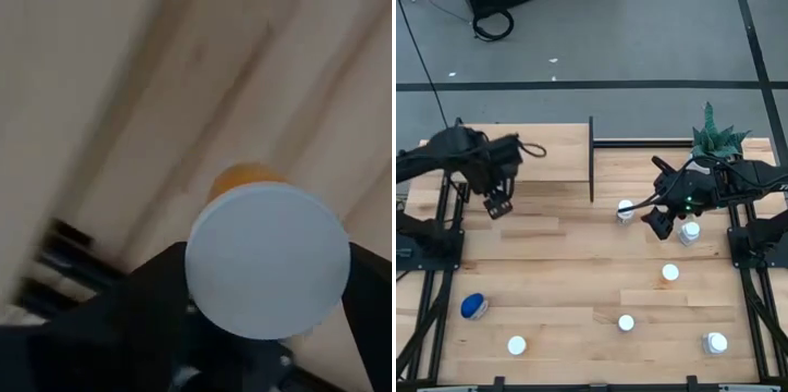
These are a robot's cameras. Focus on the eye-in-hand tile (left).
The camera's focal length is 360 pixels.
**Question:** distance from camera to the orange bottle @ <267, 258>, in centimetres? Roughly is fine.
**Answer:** 10 cm

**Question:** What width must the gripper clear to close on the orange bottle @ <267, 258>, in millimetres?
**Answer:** 45 mm

